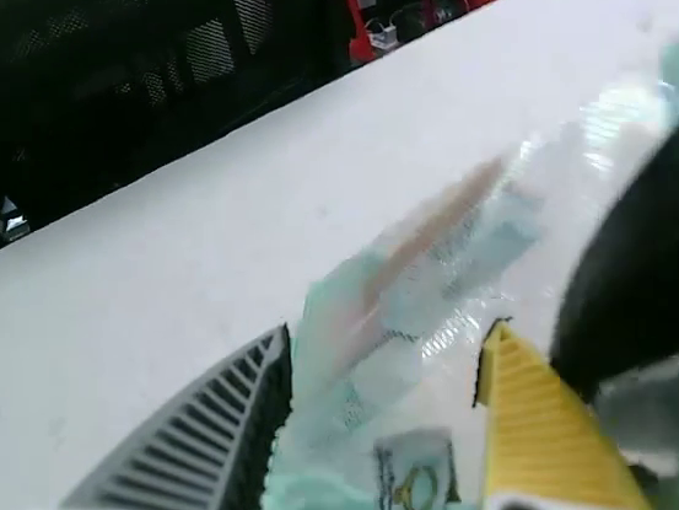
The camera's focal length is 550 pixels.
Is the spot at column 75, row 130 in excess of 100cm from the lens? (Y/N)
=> N
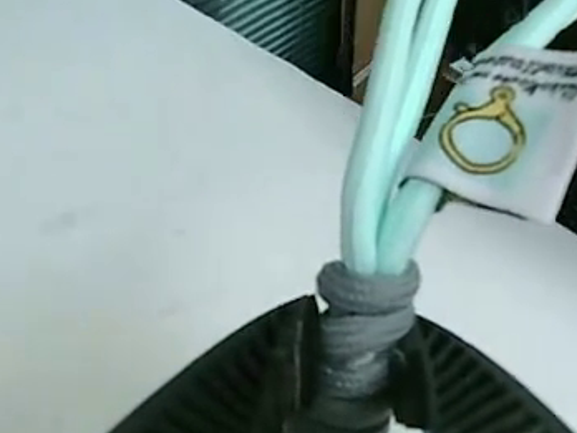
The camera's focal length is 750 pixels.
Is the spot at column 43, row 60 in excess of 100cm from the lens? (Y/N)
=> N
